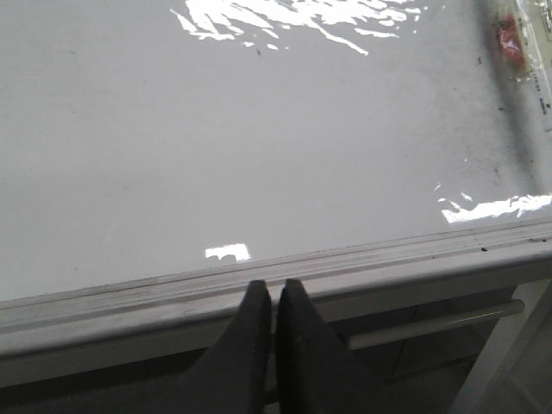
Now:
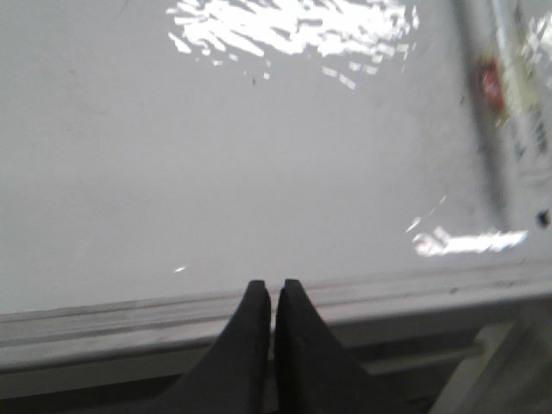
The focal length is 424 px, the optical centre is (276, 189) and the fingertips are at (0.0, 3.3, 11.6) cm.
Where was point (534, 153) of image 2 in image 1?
out of view
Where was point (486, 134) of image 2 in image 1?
[507, 91]
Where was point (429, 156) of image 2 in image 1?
[448, 118]
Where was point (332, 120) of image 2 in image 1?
[343, 89]
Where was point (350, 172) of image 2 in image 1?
[365, 140]
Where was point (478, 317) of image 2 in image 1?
[511, 277]
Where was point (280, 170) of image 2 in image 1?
[293, 142]
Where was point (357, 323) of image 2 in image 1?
[386, 286]
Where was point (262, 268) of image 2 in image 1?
[282, 240]
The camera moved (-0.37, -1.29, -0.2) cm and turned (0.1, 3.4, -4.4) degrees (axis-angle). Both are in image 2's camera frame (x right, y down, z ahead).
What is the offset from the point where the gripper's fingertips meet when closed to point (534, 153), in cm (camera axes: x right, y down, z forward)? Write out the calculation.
Same point in image 1: out of view, so can't triangulate
Depth ~ 24.4 cm
Right of the camera ~ 14.6 cm
Down from the camera ~ -2.1 cm
Offset = (right, down, depth) - fingertips = (14.6, -2.1, 24.4) - (0.0, 3.3, 11.6) = (14.6, -5.4, 12.8) cm
Between the fingers? no
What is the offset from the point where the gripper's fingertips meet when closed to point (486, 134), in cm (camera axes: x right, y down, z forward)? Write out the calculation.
Same point in image 1: (507, 91)
Lens distortion: small
Without the rotation = (507, 91) rotated by (-0.1, -3.4, 4.4) degrees = (482, 111)
Shift in y = 111 - 134 = -23 px
Pixels from centre = 111 - 189 = -78 px
Depth = (focal length * move down - pixels from centre * move ahead) / shift = (424 * (-1.29) - (-78) * (-0.2)) / (-23) = (-546.96 - 15.6) / (-23) = -562.56 / (-23) = 24.5 cm
Right of the camera = (x - centre x) * depth / focal length = (486 - 276) * 24.5 / 424 = 12.1 cm
Down from the camera = (y - centre y) * depth / focal length = (134 - 189) * 24.5 / 424 = -3.2 cm
Offset = (right, down, depth) - fingertips = (12.1, -3.2, 24.5) - (0.0, 3.3, 11.6) = (12.1, -6.5, 12.9) cm
Between the fingers? no
